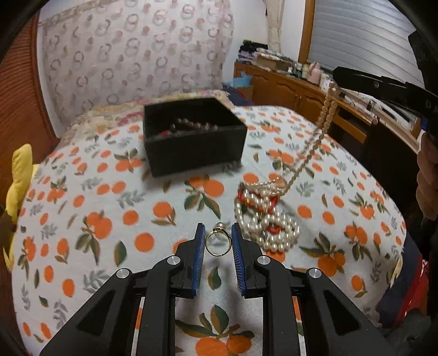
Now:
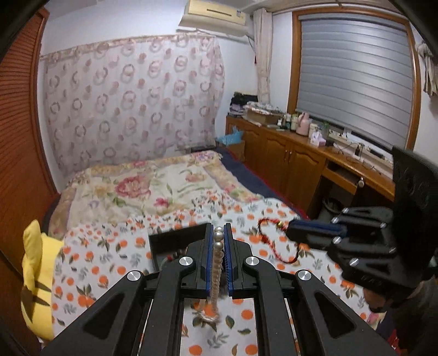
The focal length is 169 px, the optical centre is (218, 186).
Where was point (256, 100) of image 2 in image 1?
[266, 48]
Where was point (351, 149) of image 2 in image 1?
[362, 104]
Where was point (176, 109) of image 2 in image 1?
[183, 54]
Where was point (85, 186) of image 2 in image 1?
[86, 125]
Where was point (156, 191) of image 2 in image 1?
hidden
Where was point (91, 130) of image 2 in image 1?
[93, 79]
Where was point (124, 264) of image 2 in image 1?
[110, 148]
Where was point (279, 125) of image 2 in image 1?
[289, 72]
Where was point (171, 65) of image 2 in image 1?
[178, 13]
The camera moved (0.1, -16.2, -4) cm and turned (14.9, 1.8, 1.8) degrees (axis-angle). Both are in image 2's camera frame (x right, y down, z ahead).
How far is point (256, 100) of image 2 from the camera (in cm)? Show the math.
In image 1: (266, 48)
Lens distortion: too large to triangulate
Estimated depth: about 199.8 cm
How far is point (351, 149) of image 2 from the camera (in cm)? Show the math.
In image 1: (362, 104)
Lens distortion: too large to triangulate
Estimated depth: about 121.6 cm
